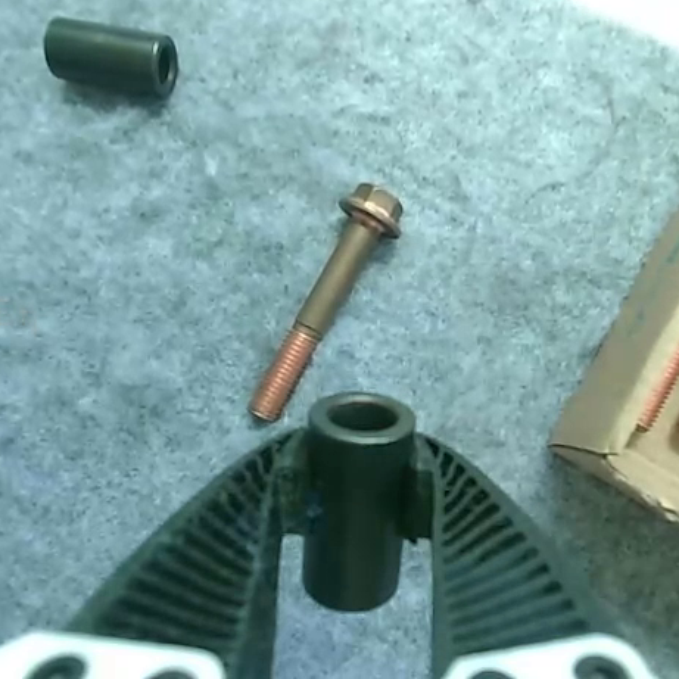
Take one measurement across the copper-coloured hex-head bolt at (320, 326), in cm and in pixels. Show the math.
Actual span: about 7.1 cm
Endpoints: (284, 408), (383, 188)
Apparent span = sqrt((383 - 284)^2 + (408 - 188)^2) = 241 px
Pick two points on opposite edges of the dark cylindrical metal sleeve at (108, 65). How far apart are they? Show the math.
Actual span: about 1.8 cm
Endpoints: (105, 87), (115, 26)
Apparent span = sqrt((115 - 105)^2 + (87 - 26)^2) = 62 px
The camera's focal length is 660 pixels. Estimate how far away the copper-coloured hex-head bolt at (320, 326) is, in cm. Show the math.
Distance = focal length * actual span / apparent span = 660 * 7.1 / 241 = 19.4 cm
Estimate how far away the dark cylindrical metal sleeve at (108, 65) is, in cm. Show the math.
Distance = focal length * actual span / apparent span = 660 * 1.8 / 62 = 19.2 cm
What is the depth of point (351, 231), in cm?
19.6
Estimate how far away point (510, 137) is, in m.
0.212
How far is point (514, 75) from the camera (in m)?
0.215
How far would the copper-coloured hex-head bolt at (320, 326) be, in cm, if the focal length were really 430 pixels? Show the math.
Distance = focal length * actual span / apparent span = 430 * 7.1 / 241 = 12.7 cm
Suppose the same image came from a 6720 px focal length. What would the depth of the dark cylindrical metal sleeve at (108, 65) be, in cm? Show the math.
Distance = focal length * actual span / apparent span = 6720 * 1.8 / 62 = 195.1 cm
